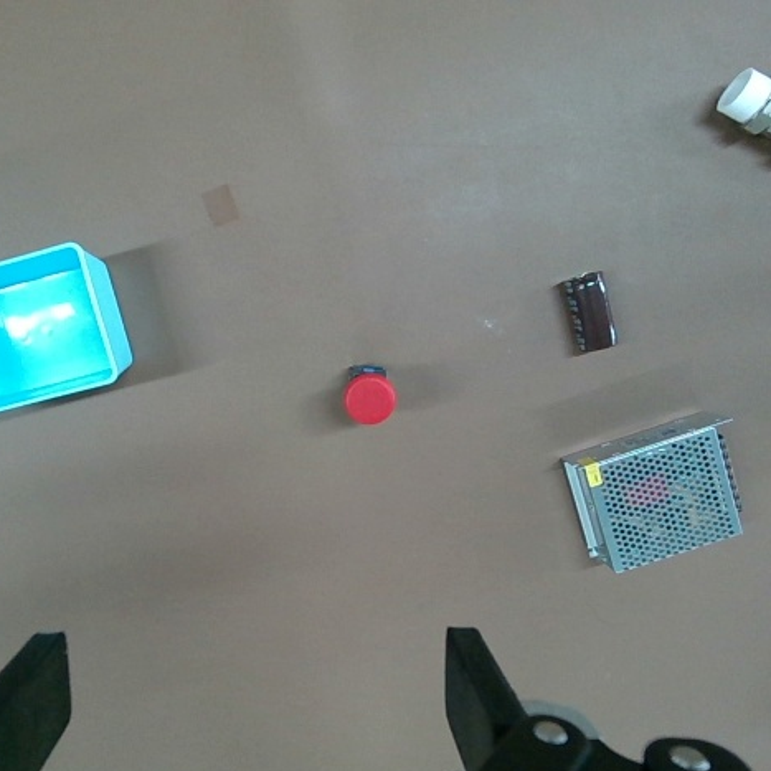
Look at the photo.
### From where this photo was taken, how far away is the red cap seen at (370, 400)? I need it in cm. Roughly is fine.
48 centimeters

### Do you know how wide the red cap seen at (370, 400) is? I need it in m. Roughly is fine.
0.04 meters

